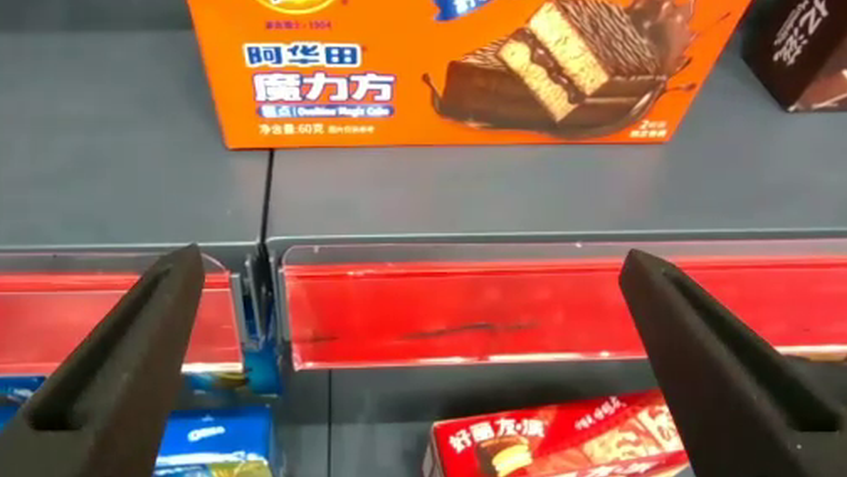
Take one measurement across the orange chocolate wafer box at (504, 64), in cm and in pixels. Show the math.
True size ≈ 17.6 cm
Endpoints: (204, 64), (713, 64)
Apparent size = 713 - 204 = 509 px
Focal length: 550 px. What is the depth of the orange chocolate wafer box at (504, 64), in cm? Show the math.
Distance from the camera = focal length × true size / apparent size = 550 × 17.6 / 509 = 19.0 cm
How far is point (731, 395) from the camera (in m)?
0.084
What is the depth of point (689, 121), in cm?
22.9
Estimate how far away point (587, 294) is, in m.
0.194
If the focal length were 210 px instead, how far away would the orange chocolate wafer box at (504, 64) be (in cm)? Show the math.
Distance from the camera = focal length × true size / apparent size = 210 × 17.6 / 509 = 7.3 cm
